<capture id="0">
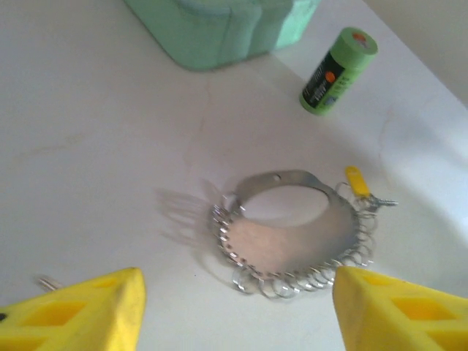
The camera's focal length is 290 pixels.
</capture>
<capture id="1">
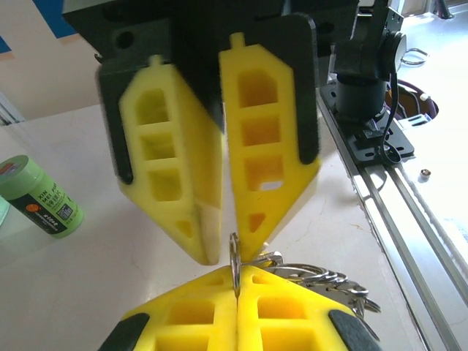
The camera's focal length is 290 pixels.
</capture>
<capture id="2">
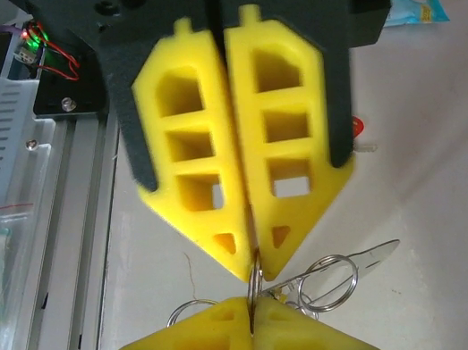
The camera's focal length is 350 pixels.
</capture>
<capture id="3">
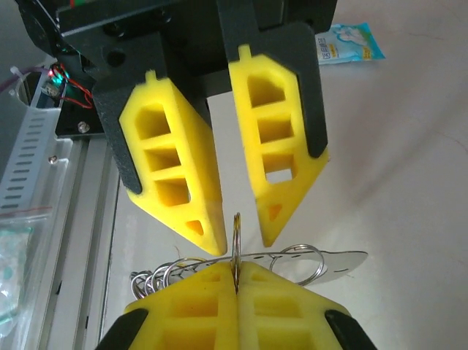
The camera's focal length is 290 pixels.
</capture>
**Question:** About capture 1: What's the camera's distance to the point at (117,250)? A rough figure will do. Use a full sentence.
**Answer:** Seen from the camera, the point at (117,250) lies at a depth of 0.34 m.

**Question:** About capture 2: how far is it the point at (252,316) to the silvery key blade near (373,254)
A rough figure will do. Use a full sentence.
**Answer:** A string stretched from the point at (252,316) to the silvery key blade near (373,254) would measure 0.23 m.

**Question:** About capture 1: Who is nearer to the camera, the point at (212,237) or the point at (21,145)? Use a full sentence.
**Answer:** Weighing the point at (212,237) against the point at (21,145) for camera distance, the nearer is the point at (212,237).

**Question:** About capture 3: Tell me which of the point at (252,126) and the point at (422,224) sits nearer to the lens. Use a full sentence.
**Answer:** Out of the point at (252,126) and the point at (422,224), closest to the camera is the point at (252,126).

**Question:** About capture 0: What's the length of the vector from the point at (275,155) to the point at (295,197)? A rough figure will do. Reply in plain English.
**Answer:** Straight-line distance, the point at (275,155) to the point at (295,197): 0.06 m.

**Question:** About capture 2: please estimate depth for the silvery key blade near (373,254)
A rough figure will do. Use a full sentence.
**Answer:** The photo places the silvery key blade near (373,254) at a depth of 0.28 m.

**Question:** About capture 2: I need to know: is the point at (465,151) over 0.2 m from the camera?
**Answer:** Yep.

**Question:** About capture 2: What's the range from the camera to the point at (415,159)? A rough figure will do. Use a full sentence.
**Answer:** Along the camera's viewing axis, the point at (415,159) is 0.32 m out.

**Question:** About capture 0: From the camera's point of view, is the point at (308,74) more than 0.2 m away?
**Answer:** Yep.

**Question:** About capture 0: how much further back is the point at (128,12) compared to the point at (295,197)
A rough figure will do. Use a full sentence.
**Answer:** The camera's distance to the point at (128,12) is greater than its distance to the point at (295,197) by 0.07 m.

